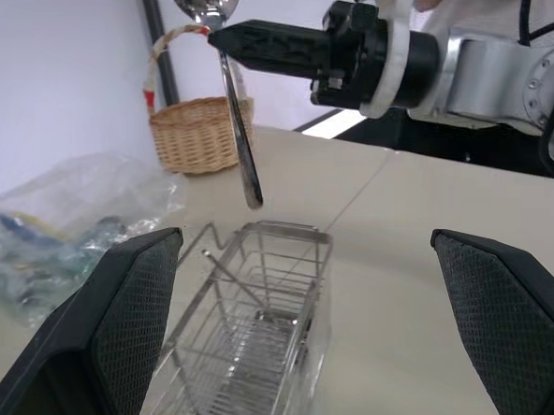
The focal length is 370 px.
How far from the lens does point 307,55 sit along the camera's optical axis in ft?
0.741

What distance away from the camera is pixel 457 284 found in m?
0.091

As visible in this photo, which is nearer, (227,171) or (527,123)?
(527,123)

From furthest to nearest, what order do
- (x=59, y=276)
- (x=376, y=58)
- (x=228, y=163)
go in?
(x=228, y=163)
(x=59, y=276)
(x=376, y=58)

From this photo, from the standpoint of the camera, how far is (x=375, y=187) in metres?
0.620

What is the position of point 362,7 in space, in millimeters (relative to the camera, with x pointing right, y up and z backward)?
(48, 113, -208)

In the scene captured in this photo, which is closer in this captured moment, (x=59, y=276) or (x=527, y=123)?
(x=527, y=123)

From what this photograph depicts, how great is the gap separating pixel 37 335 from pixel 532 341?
84 mm

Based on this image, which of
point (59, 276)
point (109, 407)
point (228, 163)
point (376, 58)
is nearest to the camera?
point (109, 407)

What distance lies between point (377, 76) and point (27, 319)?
0.449 metres

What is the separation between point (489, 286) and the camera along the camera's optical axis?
0.076 meters

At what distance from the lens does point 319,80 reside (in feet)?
0.770

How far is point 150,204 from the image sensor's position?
0.531m

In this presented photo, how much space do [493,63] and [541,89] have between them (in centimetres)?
3.3

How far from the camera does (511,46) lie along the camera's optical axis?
0.720 ft

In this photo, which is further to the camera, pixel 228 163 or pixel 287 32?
pixel 228 163

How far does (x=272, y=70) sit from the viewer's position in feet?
0.769

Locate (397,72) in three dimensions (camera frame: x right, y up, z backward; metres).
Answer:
(0.071, 0.080, -0.218)

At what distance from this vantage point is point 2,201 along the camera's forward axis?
49.5 centimetres

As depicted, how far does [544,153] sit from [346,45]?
0.144 meters

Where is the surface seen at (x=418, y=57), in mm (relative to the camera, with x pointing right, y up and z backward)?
(86, 91, -224)

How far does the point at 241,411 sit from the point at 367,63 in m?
0.283

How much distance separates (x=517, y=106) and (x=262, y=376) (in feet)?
0.939
